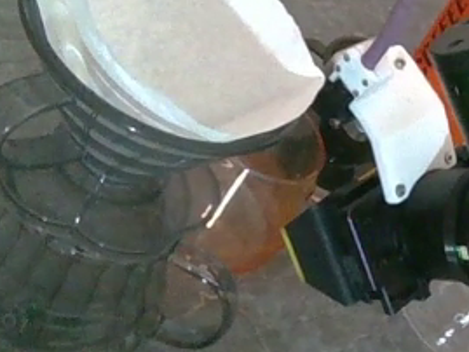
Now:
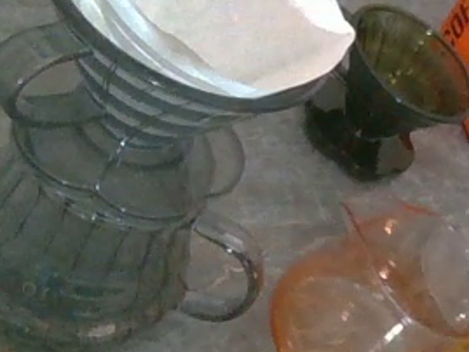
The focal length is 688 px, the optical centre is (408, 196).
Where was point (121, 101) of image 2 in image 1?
[101, 144]
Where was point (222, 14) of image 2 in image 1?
[198, 63]
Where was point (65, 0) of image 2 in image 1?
[49, 52]
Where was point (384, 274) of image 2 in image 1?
moved
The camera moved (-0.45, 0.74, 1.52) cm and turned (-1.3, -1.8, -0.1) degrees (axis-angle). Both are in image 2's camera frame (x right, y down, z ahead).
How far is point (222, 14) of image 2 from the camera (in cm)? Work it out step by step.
In image 1: (198, 63)
Lens distortion: small
With the camera's turn undone = (198, 63) rotated by (1.3, 1.8, 0.1) degrees = (221, 48)
Parallax in y = 48 − 14 = 34 px
Pixels from centre = 48 − 196 = -148 px
Depth = (focal length × move down − pixels from centre × move ahead) / parallax = (688 × 0.74 − (-148) × 1.52) / 34 = (509.12 − (-224.96)) / 34 = 734.08 / 34 = 21.6 cm
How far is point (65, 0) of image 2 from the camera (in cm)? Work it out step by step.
In image 1: (49, 52)
Lens distortion: small
With the camera's turn undone = (49, 52) rotated by (1.3, 1.8, 0.1) degrees = (75, 37)
Parallax in y = 37 − 0 = 37 px
Pixels from centre = 37 − 196 = -159 px
Depth = (focal length × move down − pixels from centre × move ahead) / parallax = (688 × 0.74 − (-159) × 1.52) / 37 = (509.12 − (-241.68)) / 37 = 750.8 / 37 = 20.3 cm
